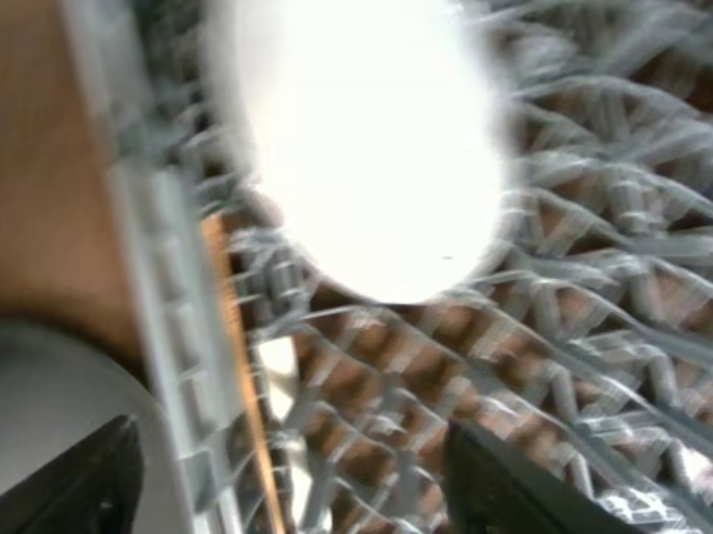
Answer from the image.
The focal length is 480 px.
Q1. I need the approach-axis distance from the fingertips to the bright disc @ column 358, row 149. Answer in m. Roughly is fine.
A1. Around 0.11 m

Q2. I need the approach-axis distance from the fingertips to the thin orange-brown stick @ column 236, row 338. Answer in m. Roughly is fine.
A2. Around 0.21 m

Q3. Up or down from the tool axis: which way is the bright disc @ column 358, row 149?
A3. Up

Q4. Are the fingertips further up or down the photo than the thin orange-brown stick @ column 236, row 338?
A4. Down

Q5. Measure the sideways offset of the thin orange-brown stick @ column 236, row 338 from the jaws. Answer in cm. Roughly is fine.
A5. Left by 4 cm

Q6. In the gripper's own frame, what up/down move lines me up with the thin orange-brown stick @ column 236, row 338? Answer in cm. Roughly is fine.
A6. Down by 11 cm

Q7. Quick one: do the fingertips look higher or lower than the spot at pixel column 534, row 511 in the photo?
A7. Higher

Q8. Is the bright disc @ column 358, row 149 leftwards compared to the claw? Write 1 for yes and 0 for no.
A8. 0

